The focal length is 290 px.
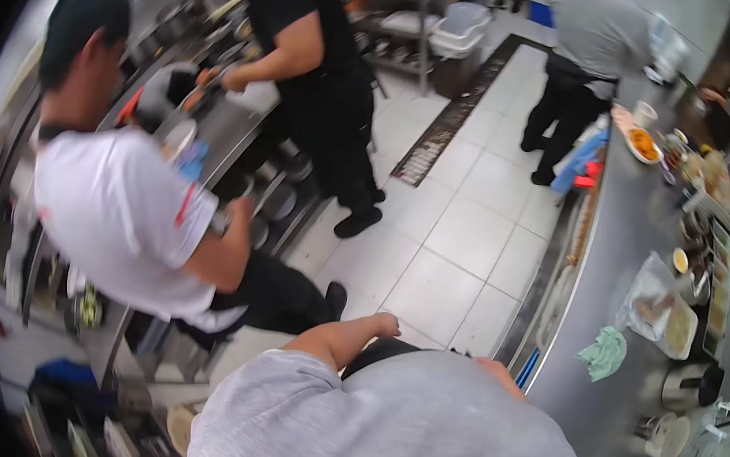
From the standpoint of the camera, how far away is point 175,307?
50.3cm

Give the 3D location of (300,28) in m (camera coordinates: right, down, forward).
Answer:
(-0.169, -0.471, 0.540)

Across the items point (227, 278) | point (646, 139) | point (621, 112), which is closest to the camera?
point (227, 278)

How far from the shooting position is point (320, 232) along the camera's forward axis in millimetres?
1675

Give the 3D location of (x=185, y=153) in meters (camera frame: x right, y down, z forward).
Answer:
(-0.703, -0.281, 0.912)

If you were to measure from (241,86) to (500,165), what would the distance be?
152.5 cm

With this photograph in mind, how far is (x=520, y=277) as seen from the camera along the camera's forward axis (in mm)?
1327

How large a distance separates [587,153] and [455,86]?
117.6 centimetres

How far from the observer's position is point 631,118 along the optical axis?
686mm

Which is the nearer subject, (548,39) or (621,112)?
(621,112)

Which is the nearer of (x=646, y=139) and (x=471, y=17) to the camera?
(x=646, y=139)

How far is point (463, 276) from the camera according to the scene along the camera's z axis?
1447mm

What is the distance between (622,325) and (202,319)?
95.7 cm

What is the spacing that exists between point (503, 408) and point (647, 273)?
59.6 centimetres

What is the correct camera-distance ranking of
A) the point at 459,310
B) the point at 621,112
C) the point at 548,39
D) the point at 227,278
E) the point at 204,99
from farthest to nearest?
the point at 459,310 → the point at 204,99 → the point at 548,39 → the point at 621,112 → the point at 227,278

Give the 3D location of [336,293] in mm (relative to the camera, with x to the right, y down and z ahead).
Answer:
(-156, 342, 1488)

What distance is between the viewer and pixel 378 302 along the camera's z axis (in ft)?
4.750

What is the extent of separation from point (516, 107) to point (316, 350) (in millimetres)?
2031

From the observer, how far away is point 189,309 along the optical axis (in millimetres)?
503

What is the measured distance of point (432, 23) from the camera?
1.436 m

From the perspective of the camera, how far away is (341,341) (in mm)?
412

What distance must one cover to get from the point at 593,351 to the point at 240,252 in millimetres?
791

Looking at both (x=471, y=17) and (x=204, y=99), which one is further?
(x=471, y=17)
